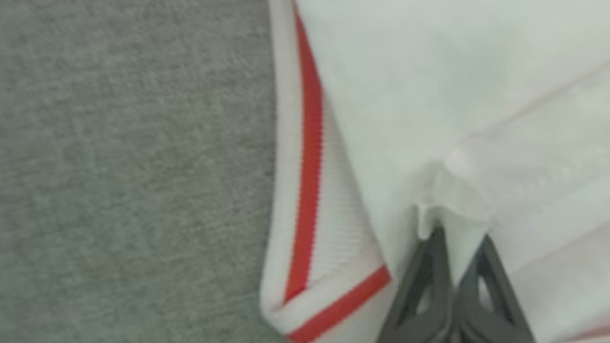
Operator: Measure the straight-line distance from the surface at (x=510, y=159) to the surface at (x=231, y=16). Roughly is fine.
Robot: approx. 6 cm
Operator: Measure the straight-line distance from the surface at (x=6, y=186) to the surface at (x=377, y=20). Roughly is fine.
Robot: approx. 7 cm
Operator: Measure the straight-line distance from the surface at (x=265, y=62) to the surface at (x=452, y=70). Roughly is fine.
Robot: approx. 3 cm
Operator: How far is the surface at (x=6, y=186) from me, looking through this camera? Roughly is fine.
Robot: approx. 10 cm
Operator: Looking at this photo, what's the depth of the surface at (x=377, y=20)? Roughly is fine.
Robot: approx. 10 cm
Operator: does the surface at (x=452, y=70) exceed 13 cm in distance from the camera
Robot: no
Operator: Find the distance between the surface at (x=265, y=62) and the camera. Roughly is fine.
Robot: approx. 10 cm
Operator: What's the distance from my viewpoint to the surface at (x=293, y=267)? Roughly is fine.
Robot: approx. 10 cm
